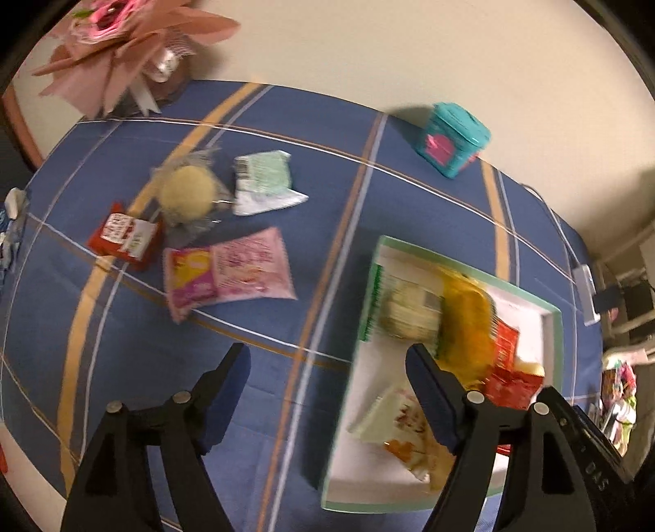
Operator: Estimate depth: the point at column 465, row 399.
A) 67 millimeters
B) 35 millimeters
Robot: A
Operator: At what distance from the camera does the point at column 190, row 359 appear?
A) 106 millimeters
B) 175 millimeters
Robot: B
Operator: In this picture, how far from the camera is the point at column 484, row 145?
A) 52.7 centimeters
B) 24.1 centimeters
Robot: B
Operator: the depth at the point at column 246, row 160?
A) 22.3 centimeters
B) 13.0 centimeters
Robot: A
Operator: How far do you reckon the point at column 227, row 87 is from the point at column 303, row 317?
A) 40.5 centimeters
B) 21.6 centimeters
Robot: A
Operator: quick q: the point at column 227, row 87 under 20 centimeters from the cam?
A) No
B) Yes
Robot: A
